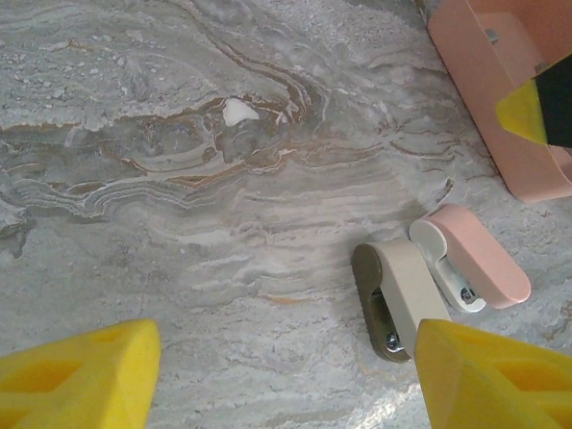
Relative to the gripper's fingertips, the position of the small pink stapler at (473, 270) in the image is higher.
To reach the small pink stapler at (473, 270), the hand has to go right.
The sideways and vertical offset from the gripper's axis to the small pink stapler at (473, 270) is 10.2 cm right and 5.3 cm down.
